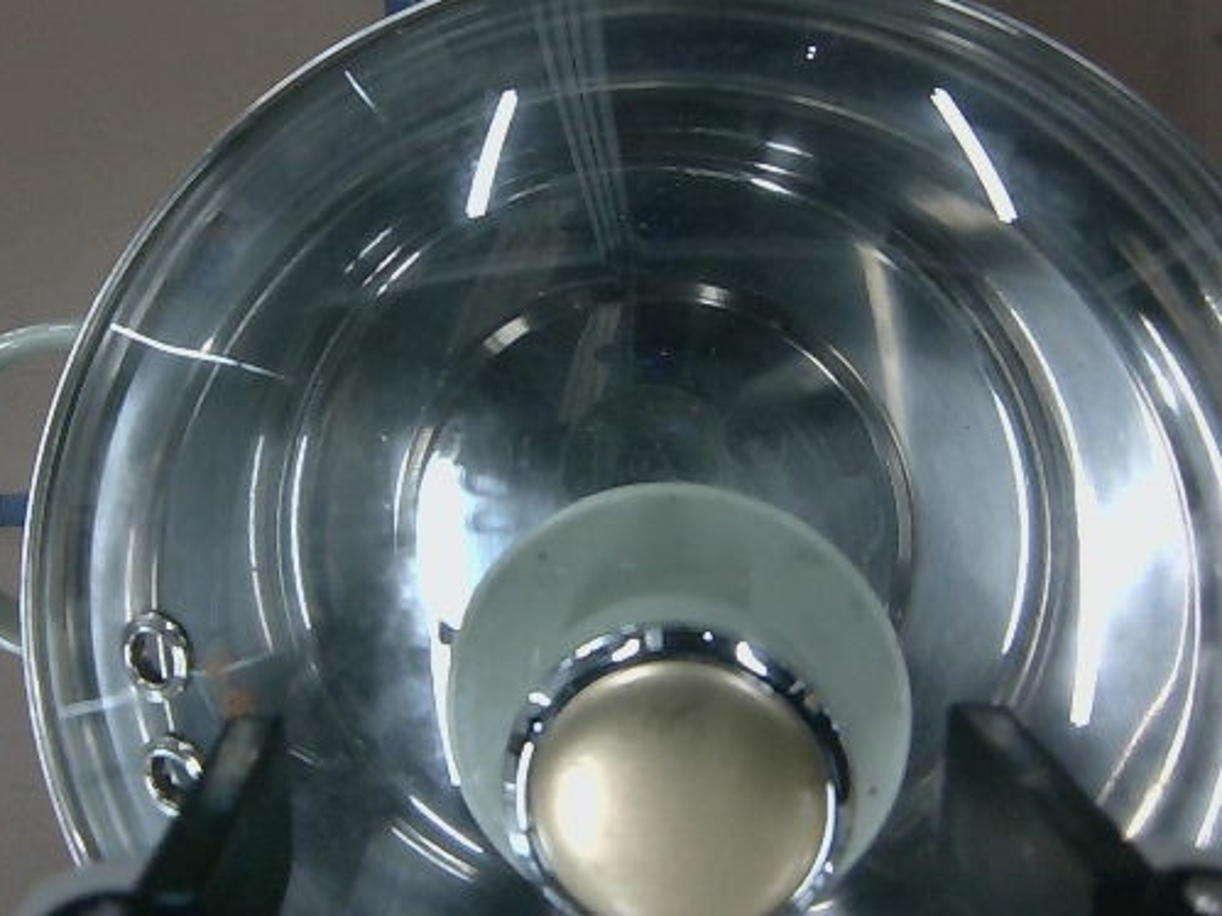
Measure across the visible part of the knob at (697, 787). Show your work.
Actual span ≈ 4.0 cm
Endpoints: (522, 787), (836, 787)
Span in the image = 836 - 522 = 314 px
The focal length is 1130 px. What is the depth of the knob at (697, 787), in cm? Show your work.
Depth = focal length · actual span / span in the image = 1130 · 4.0 / 314 = 14.4 cm
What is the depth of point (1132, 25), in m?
0.316
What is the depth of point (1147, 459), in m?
0.214
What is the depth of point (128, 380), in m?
0.214
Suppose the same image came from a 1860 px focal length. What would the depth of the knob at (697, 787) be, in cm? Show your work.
Depth = focal length · actual span / span in the image = 1860 · 4.0 / 314 = 23.7 cm
